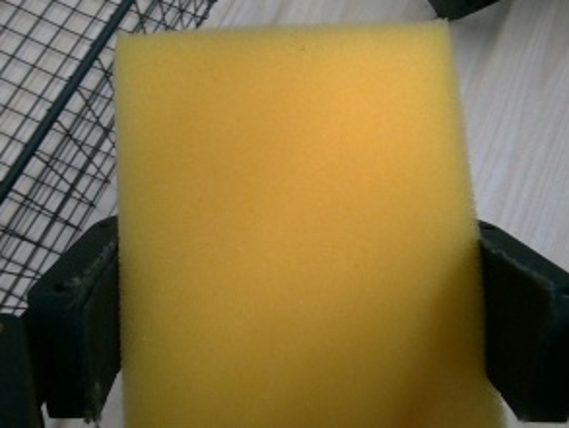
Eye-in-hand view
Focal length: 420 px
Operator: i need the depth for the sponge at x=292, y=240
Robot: 78 millimetres
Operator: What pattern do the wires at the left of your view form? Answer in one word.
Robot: Grid
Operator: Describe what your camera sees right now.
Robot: A yellow sponge is held between two dark gripper fingers, with a dark wire mesh basket at the upper left and a pale wood-grain surface behind.
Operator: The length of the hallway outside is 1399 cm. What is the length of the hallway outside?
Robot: 1399 cm
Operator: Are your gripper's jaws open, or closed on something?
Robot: Closed on an object
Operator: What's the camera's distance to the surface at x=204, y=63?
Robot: 80 millimetres
